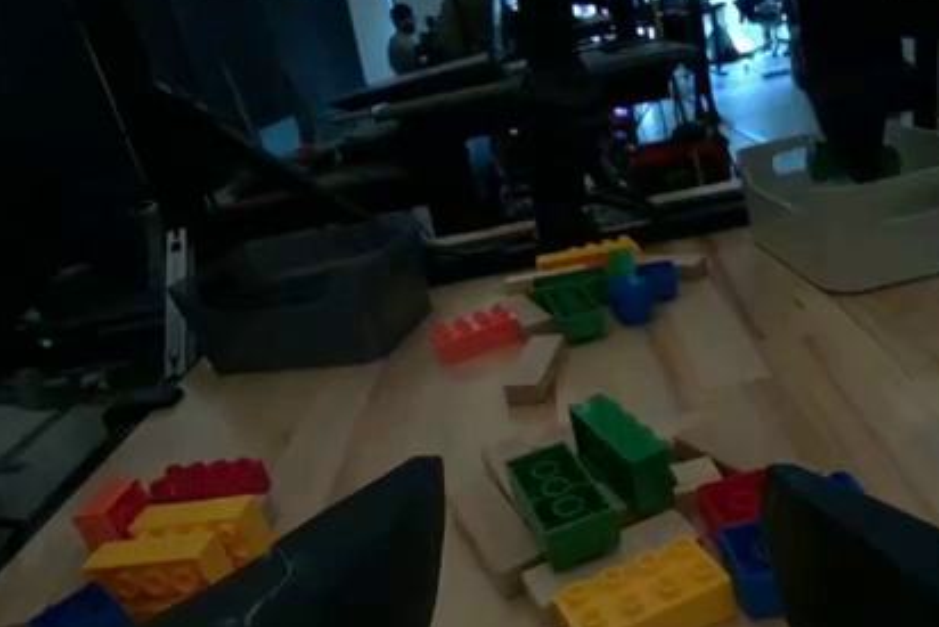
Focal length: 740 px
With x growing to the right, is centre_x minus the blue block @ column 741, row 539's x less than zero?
Yes
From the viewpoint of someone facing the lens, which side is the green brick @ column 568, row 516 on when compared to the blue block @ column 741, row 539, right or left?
Right
